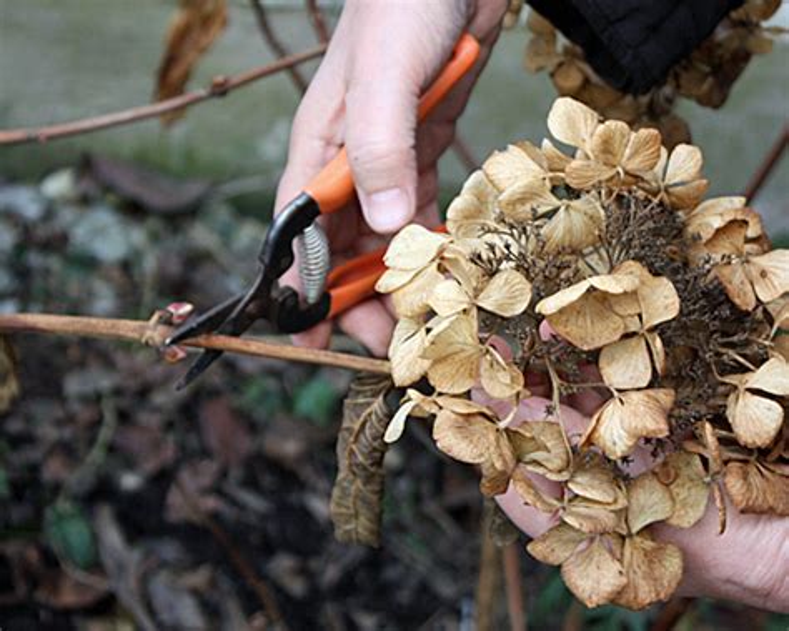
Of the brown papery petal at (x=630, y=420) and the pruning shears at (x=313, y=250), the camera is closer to the brown papery petal.
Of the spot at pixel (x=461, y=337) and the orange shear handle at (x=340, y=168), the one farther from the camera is the orange shear handle at (x=340, y=168).
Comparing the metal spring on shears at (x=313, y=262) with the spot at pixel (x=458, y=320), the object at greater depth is the metal spring on shears at (x=313, y=262).
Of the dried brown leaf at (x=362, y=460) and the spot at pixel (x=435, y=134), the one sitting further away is the spot at pixel (x=435, y=134).
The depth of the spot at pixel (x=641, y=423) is 21.6 in.
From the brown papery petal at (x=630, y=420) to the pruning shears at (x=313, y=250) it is 8.1 in.
